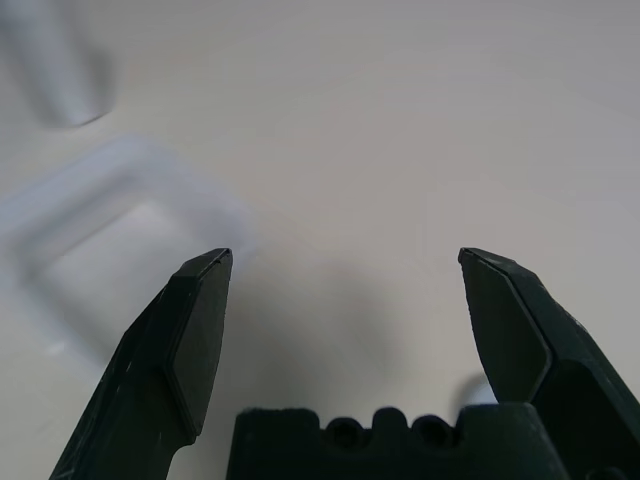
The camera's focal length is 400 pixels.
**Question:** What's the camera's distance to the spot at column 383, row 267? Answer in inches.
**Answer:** Roughly 9.1 inches.

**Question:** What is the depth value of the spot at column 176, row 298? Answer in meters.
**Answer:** I'd say 0.098 meters.

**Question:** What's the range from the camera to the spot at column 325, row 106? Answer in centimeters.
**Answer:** It's roughly 30.8 centimeters from the lens.

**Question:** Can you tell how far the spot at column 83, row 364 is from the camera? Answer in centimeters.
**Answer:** 19.9 centimeters, roughly.

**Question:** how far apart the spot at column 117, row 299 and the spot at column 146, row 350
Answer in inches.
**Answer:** 6.0 inches

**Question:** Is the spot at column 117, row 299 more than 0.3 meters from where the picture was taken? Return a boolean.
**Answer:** False

